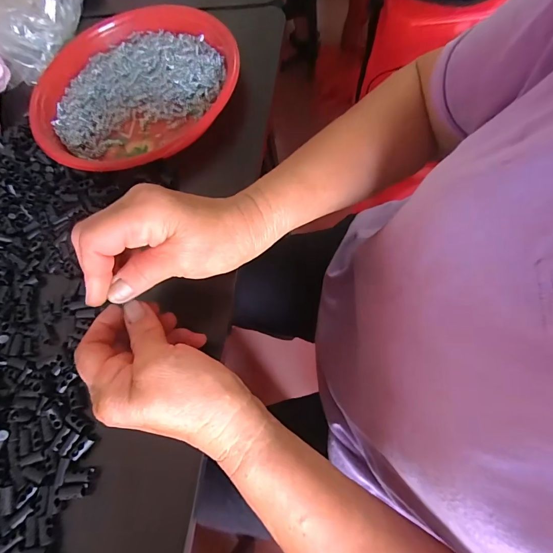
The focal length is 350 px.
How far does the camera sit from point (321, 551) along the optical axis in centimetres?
21.9

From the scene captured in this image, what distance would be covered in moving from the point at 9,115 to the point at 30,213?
0.217m

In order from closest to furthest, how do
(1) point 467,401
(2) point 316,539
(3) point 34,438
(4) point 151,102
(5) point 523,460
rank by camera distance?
(5) point 523,460 < (1) point 467,401 < (2) point 316,539 < (3) point 34,438 < (4) point 151,102

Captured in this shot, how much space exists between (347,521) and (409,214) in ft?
0.688

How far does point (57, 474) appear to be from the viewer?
0.853ft

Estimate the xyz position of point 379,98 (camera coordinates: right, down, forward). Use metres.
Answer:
(0.091, -0.159, 0.313)

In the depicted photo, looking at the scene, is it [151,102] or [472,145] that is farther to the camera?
[151,102]

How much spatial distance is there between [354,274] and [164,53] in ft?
1.107

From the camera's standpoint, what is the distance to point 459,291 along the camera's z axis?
0.217 m

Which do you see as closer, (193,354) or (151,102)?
(193,354)

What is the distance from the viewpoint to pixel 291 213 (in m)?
0.267

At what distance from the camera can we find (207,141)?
0.372 meters

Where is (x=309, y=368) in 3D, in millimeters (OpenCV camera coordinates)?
(94, 267, 1047)

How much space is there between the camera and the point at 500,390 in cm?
18.5

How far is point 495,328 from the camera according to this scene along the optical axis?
0.642 feet

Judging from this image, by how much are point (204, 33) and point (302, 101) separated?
1210 millimetres

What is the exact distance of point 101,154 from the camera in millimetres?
375

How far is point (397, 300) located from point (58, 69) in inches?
18.68

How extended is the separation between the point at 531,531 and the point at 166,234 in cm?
23.1

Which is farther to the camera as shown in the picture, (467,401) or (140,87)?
(140,87)

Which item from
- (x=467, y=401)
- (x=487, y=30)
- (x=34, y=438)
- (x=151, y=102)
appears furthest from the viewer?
(x=151, y=102)

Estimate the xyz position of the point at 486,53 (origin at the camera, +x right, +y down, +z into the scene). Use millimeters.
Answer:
(143, -152, 242)

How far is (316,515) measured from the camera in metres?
0.218
